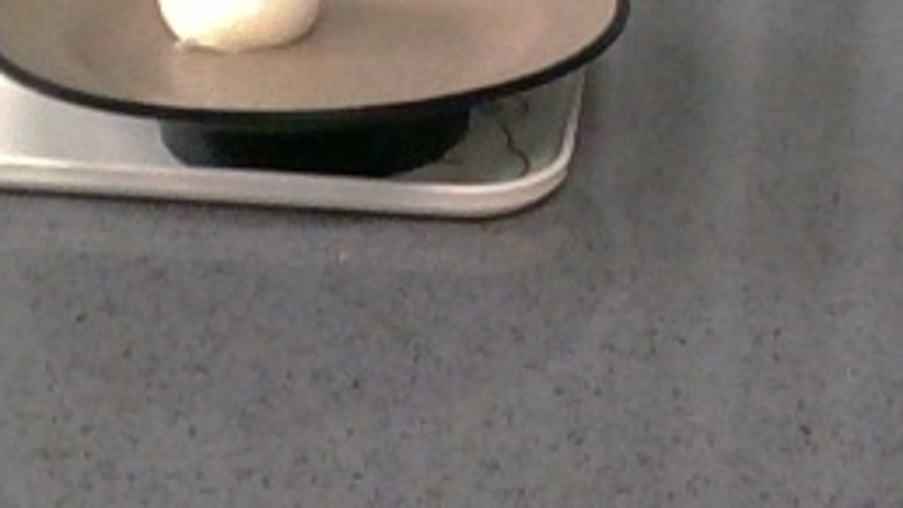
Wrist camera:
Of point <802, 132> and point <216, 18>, point <216, 18> is higher.
